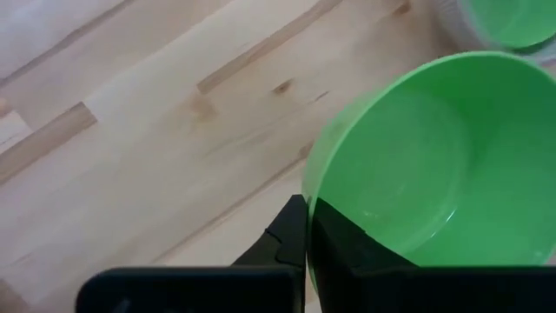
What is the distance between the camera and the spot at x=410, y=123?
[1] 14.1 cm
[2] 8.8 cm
1
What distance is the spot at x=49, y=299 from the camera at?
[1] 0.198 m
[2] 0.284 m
2
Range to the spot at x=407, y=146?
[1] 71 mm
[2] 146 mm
2
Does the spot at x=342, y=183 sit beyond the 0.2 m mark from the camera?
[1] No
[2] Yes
1
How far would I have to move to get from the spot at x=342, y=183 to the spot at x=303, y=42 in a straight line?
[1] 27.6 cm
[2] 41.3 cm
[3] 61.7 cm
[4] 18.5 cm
4
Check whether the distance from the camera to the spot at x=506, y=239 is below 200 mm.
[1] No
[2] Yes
2
